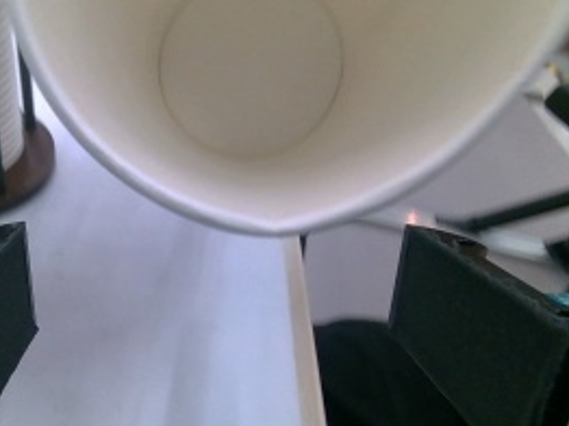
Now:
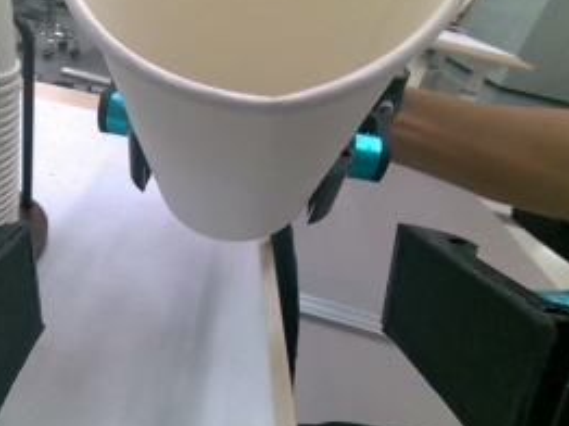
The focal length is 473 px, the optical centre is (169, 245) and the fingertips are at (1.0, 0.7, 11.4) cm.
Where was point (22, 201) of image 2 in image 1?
[25, 122]
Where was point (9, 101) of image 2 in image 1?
out of view
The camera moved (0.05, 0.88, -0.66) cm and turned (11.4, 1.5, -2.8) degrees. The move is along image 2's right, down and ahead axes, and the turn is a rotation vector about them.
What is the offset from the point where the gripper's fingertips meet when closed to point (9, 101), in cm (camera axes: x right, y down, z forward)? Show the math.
Same point in image 1: out of view, so can't triangulate
Depth by eye ≈ 23.7 cm
Right of the camera = (x - centre x) · depth / focal length = (9 - 169) · 23.7 / 473 = -8.0 cm
Down from the camera = (y - centre y) · depth / focal length = (101 - 245) · 23.7 / 473 = -7.2 cm
From the fingertips = (right, down, depth) - fingertips = (-8.0, -7.2, 23.7) - (1.0, 0.7, 11.4) = (-9.0, -7.9, 12.3) cm
Would the fingertips close on that exact spot? no
